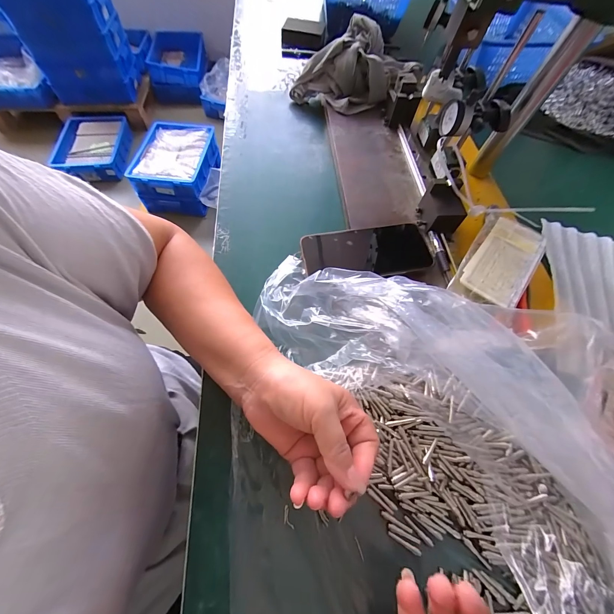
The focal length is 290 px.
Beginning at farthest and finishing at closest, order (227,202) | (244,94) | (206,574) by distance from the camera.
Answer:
(244,94)
(227,202)
(206,574)

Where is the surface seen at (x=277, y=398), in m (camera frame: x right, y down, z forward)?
(-0.024, 0.072, 0.228)

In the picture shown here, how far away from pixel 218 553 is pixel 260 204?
1.351ft

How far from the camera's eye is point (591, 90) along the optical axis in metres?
0.566

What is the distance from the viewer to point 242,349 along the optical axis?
253 millimetres

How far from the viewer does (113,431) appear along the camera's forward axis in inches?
7.68

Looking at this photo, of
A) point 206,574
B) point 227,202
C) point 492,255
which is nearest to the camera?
point 206,574

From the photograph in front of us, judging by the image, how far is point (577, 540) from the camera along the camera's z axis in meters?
0.263

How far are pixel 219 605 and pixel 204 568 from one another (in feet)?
0.087

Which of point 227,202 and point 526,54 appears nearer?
point 227,202

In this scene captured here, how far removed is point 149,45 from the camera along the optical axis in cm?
198.4

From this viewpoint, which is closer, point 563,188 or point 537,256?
point 537,256

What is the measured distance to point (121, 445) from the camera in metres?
0.202

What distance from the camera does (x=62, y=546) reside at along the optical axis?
163 mm

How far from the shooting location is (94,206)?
231 millimetres

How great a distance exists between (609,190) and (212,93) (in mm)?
2076

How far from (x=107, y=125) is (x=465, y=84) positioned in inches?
77.39

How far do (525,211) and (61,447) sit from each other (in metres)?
0.531

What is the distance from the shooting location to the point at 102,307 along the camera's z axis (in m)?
0.228

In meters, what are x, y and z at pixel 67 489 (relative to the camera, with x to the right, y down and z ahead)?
(-0.140, 0.106, 0.167)

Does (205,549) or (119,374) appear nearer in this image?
(119,374)

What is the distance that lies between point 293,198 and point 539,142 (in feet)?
1.514

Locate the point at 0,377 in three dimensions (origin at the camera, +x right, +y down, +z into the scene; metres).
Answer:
(-0.156, 0.035, 0.142)
